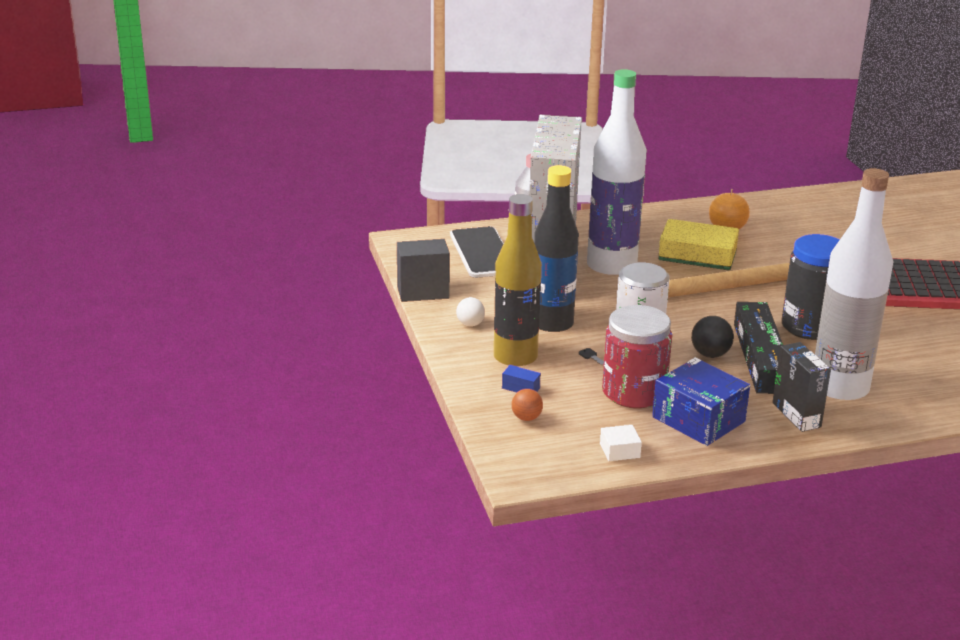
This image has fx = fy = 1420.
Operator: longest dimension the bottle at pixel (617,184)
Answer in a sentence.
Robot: That's around 31 centimetres.
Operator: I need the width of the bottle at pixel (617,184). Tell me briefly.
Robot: Roughly 7 centimetres.
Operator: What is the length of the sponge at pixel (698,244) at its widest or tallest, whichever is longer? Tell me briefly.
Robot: Around 11 centimetres, longest side.
